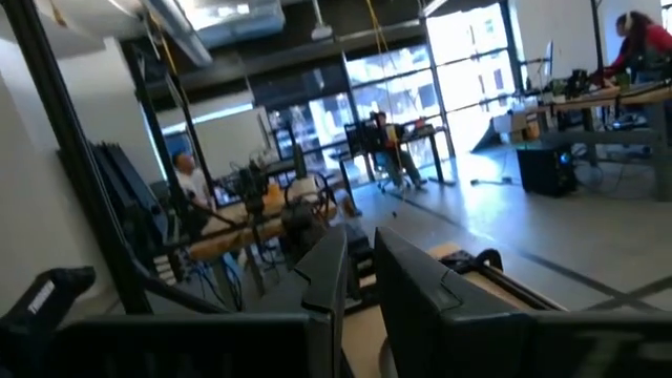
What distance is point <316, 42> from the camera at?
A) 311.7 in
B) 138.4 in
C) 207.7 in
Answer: B
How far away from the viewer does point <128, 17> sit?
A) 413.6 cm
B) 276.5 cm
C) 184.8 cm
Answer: B
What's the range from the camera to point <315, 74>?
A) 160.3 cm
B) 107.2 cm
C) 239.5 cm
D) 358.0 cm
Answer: D
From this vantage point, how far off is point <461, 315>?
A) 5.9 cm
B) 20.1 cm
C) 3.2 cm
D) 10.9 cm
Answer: A
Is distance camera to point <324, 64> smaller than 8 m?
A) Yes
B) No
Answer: A
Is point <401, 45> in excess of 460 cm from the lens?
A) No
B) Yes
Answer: A
